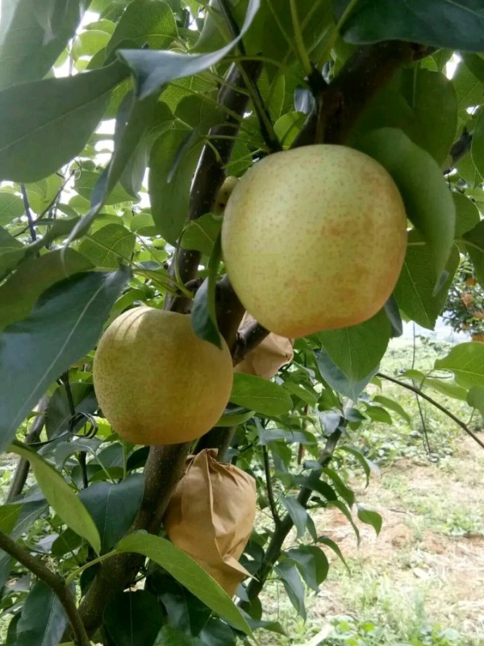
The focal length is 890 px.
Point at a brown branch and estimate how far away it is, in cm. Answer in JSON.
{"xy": [187, 270], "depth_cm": 59.8}
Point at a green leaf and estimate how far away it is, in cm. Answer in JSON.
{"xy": [412, 190], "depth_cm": 43.2}
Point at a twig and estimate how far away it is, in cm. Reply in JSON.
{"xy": [287, 527], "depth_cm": 99.7}
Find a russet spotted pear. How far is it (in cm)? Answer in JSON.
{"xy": [315, 239], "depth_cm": 41.2}
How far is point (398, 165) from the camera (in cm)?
43.3
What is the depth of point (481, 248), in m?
0.547
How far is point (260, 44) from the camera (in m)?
0.494
